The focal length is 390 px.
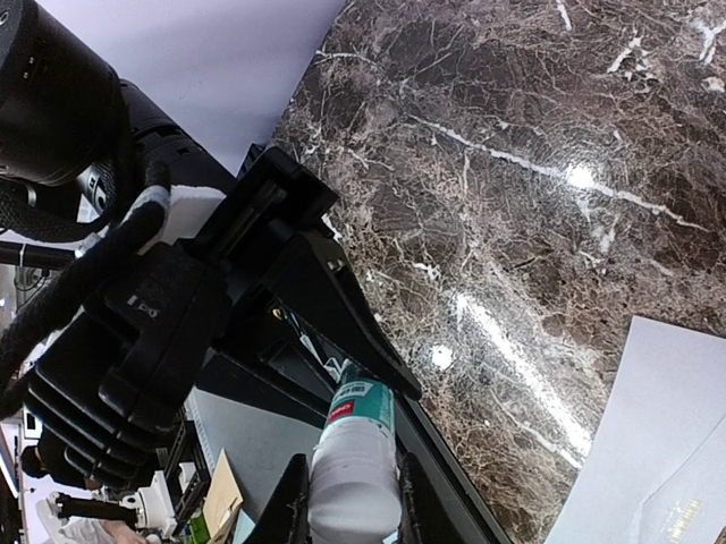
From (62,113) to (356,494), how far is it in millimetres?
140

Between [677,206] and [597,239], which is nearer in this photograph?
[677,206]

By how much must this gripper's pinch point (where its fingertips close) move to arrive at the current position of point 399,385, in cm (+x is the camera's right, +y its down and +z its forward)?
(1.7, -1.0, 4.8)

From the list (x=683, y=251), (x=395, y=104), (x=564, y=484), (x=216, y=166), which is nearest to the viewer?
(x=216, y=166)

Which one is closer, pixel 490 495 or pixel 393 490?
pixel 393 490

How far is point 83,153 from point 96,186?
25 millimetres

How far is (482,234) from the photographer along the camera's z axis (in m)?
0.287

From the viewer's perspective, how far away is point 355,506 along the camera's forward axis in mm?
77

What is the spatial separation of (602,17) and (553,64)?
60 millimetres

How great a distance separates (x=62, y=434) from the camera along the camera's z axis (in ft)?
0.162

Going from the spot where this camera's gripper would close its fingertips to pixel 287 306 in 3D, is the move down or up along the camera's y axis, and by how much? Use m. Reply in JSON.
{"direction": "up", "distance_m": 0.041}

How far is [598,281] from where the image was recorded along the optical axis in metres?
0.215

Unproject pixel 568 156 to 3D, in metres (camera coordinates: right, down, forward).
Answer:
(0.152, -0.081, 0.236)

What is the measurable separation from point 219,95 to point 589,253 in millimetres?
540

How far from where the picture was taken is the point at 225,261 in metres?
0.126

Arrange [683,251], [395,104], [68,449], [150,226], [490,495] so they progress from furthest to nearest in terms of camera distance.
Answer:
1. [395,104]
2. [490,495]
3. [683,251]
4. [150,226]
5. [68,449]

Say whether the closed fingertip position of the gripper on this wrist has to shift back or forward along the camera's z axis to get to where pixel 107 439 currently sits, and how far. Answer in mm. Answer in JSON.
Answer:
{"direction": "back", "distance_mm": 43}

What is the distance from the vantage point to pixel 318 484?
80mm

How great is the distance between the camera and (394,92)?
1.242 ft

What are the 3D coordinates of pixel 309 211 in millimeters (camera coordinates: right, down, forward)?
(-16, -23, 141)

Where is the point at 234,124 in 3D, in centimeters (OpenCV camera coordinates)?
(-19.1, -24.0, 57.9)

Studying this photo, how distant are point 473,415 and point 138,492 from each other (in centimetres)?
89.1

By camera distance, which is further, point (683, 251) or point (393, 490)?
point (683, 251)

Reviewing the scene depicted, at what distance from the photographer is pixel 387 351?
5.53 inches

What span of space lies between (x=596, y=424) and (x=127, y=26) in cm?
66.5

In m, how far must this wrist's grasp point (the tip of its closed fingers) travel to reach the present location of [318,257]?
0.067

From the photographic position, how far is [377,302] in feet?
1.196
